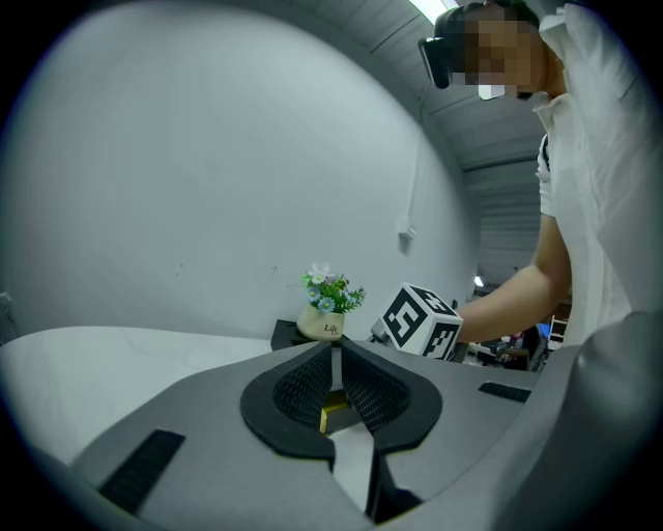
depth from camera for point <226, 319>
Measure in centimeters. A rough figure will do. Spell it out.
Thirty-seven centimetres

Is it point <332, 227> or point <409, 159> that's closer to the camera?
Point <332, 227>

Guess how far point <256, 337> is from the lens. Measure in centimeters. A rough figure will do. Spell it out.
Forty-one centimetres

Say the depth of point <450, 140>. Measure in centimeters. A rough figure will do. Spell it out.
One hundred nine centimetres

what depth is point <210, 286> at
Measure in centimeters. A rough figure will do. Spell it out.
Thirty-four centimetres

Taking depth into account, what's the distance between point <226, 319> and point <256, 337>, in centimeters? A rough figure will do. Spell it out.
Ten centimetres

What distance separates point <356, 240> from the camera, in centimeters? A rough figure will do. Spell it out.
Fifty-eight centimetres

